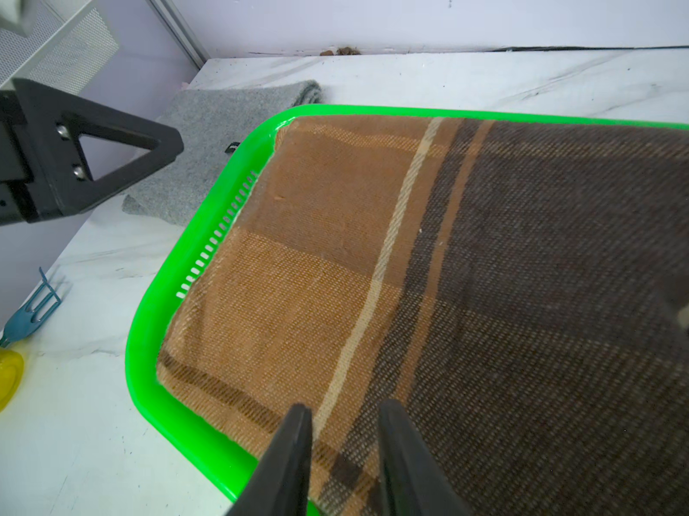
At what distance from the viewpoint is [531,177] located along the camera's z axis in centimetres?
14.2

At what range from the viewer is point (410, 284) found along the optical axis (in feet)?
0.49

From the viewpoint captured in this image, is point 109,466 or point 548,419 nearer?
point 548,419

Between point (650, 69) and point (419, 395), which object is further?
point (650, 69)

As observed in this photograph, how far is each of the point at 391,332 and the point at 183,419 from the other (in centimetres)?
14.7

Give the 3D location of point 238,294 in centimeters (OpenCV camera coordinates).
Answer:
(-6.7, 2.2, 18.3)

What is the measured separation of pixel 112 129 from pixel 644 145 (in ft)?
0.94

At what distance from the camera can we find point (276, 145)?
0.25m

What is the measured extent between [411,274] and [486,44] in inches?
14.08

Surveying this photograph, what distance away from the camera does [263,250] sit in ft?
0.63

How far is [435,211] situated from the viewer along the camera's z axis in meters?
0.16

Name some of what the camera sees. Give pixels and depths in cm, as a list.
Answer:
- folded brown plaid scarf [380, 250]: 16.4 cm
- blue fork [33, 308]: 43.7 cm

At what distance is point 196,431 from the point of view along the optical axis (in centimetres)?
17.9

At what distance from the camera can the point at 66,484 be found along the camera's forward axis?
29.7 centimetres

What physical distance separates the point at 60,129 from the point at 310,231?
0.15 m

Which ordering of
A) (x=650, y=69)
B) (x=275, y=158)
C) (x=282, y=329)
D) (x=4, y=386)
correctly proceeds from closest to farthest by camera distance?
(x=282, y=329), (x=275, y=158), (x=650, y=69), (x=4, y=386)

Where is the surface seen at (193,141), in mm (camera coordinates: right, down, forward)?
(-224, -163, 427)

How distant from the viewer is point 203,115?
449mm
